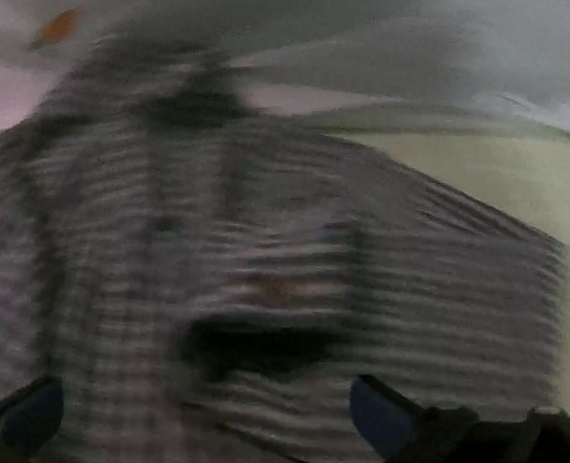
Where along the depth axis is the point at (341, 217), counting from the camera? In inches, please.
I'd say 10.7 inches.
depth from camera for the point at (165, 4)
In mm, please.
I'd estimate 359 millimetres.
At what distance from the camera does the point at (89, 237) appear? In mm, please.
The point at (89, 237) sits about 254 millimetres away.
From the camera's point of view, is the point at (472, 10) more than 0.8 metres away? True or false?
false
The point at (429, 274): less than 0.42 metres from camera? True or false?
true
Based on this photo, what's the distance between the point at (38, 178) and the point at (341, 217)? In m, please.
Estimated: 0.203 metres.
